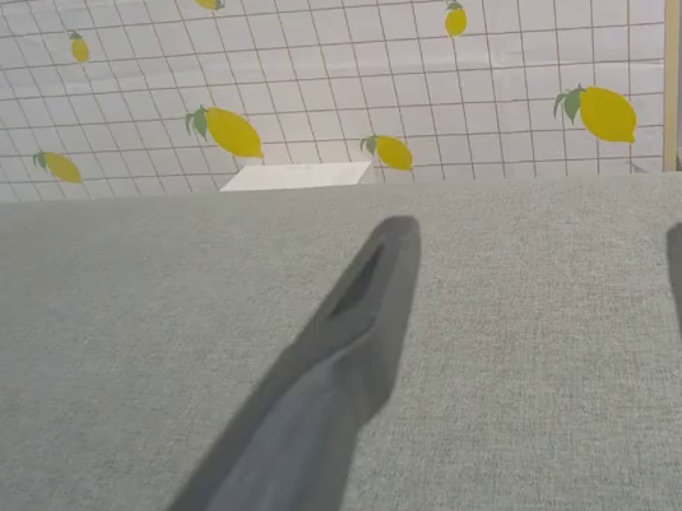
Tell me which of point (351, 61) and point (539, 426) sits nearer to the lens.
Point (539, 426).
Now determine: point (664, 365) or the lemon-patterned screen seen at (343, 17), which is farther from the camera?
The lemon-patterned screen seen at (343, 17).
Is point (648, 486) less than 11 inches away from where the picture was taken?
Yes.
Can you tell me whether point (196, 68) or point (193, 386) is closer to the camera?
Point (193, 386).
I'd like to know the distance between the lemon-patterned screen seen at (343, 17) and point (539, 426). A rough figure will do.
28 inches.
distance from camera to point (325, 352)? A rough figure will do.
3 inches.
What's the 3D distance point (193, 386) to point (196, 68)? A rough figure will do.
30 inches.
